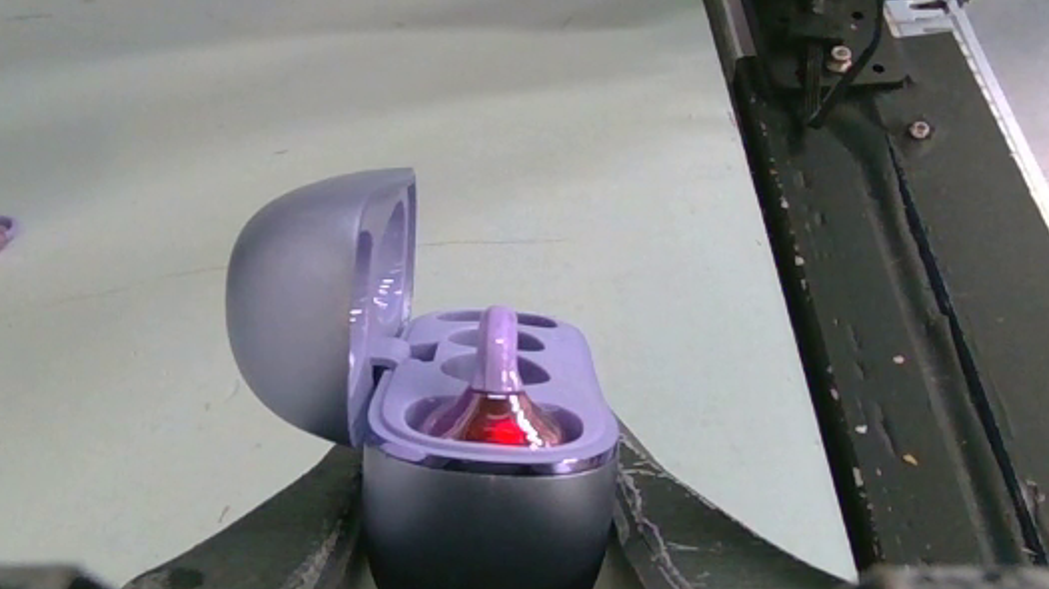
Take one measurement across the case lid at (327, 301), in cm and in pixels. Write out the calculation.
Actual size ≈ 2.2 cm
Opposite edges: (226, 293), (409, 309)
Size in the image = sqrt((409 - 226)^2 + (309 - 293)^2) = 184 px
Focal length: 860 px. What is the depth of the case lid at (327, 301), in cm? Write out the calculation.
Distance = focal length * actual size / size in the image = 860 * 2.2 / 184 = 10.3 cm
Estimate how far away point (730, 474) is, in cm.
34.4
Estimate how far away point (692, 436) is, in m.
0.353
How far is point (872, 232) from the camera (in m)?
0.399
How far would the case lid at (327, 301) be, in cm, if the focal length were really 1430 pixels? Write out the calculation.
Distance = focal length * actual size / size in the image = 1430 * 2.2 / 184 = 17.1 cm
